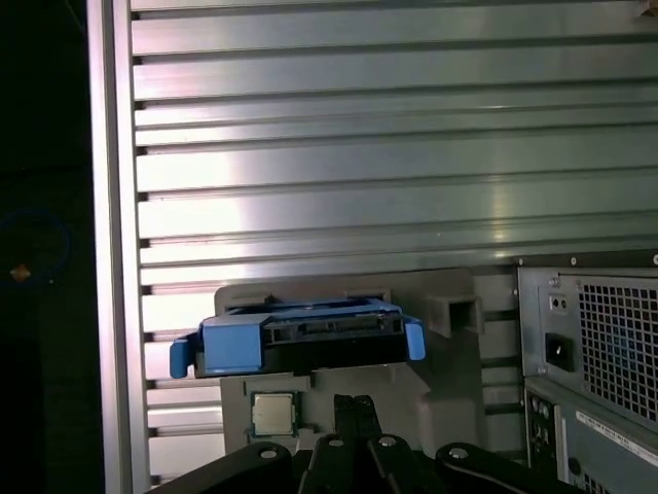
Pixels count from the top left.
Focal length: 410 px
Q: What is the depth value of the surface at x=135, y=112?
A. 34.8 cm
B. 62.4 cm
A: A.
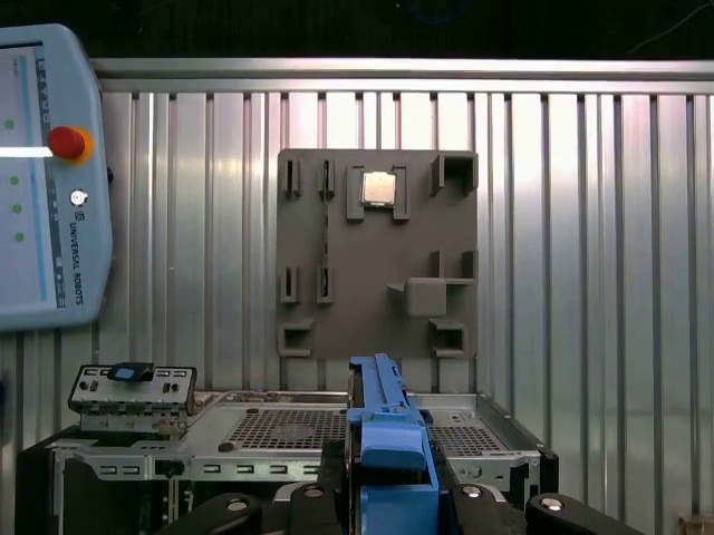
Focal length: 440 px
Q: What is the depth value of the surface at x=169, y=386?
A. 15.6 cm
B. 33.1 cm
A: B.
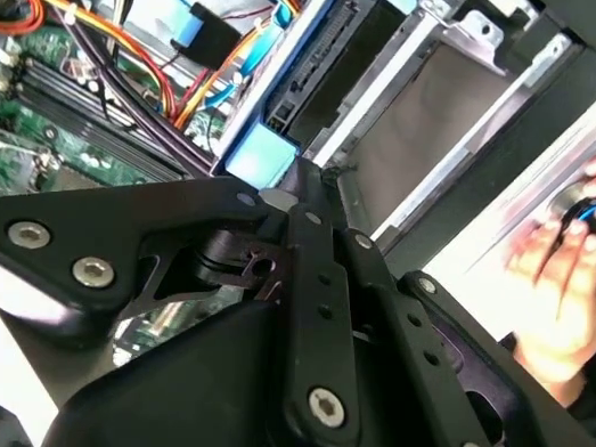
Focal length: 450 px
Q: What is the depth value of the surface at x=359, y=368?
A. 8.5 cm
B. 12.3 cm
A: A.
